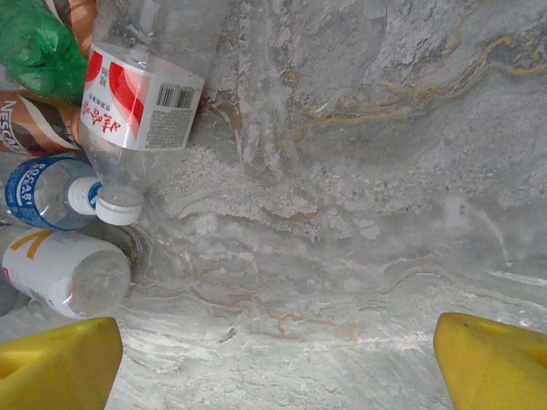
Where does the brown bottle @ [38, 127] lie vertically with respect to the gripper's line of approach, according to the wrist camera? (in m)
0.015 m up.
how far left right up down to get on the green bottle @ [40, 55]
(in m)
0.176 m left; 0.068 m up.
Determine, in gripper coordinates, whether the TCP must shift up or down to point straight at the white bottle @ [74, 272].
Down.
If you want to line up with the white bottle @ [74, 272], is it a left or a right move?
Left.
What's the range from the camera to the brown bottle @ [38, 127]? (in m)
~0.267 m.
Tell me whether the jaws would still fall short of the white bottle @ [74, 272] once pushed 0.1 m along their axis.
Yes.
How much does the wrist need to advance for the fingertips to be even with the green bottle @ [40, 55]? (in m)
~0.203 m.
